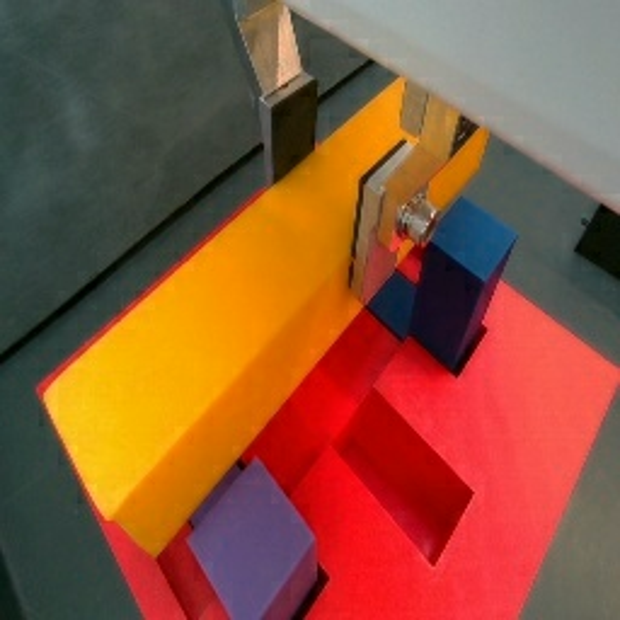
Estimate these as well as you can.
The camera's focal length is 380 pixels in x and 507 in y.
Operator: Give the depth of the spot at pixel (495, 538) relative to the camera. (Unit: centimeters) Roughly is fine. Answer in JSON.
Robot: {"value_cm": 17}
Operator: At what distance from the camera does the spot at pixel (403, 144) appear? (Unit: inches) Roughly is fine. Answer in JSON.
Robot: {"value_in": 5}
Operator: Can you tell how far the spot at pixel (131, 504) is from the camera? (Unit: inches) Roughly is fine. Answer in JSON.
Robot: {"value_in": 4}
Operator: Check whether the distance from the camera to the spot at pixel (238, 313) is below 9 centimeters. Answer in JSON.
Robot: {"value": false}
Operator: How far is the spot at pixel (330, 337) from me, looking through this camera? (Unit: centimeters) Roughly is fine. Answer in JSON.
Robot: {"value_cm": 14}
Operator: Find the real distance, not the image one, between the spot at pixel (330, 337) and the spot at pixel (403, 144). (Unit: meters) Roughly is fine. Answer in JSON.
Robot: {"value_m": 0.06}
